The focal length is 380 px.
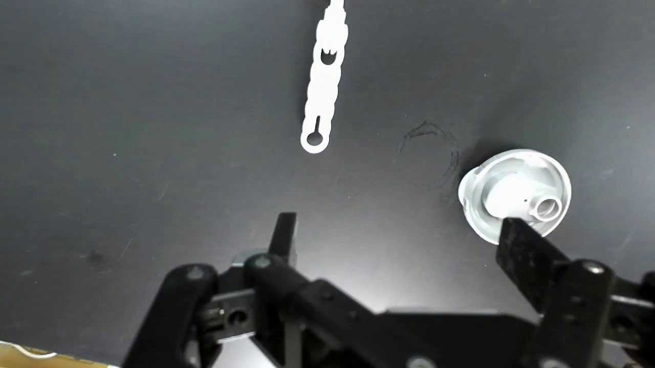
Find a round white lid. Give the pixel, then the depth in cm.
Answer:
(526, 188), 32.3 cm

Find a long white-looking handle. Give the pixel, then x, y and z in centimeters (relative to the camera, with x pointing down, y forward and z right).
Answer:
[322,87], at (-7.4, 28.1, -0.5)

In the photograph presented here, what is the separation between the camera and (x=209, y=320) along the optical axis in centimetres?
10.5

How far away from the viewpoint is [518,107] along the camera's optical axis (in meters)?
0.312

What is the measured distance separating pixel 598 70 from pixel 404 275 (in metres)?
0.240

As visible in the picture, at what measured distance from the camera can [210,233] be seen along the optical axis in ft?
1.059

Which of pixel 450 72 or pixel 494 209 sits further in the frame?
pixel 494 209

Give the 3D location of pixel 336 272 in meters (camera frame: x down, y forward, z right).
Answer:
(0.081, 0.352, 0.007)

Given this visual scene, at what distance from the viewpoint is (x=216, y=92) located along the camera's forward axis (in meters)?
0.282

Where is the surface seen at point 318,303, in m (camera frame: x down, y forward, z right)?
(0.028, 0.089, -0.003)

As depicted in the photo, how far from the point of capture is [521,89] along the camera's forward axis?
30.7cm

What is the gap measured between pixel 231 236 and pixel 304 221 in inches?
2.55

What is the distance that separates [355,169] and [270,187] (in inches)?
2.87

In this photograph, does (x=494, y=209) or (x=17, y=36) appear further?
(x=494, y=209)

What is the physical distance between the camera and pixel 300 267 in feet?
1.133

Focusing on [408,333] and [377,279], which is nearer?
[408,333]

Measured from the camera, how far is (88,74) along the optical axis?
26.8cm

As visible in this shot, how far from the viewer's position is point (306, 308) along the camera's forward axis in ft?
0.288

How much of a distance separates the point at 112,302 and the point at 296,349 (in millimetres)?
308
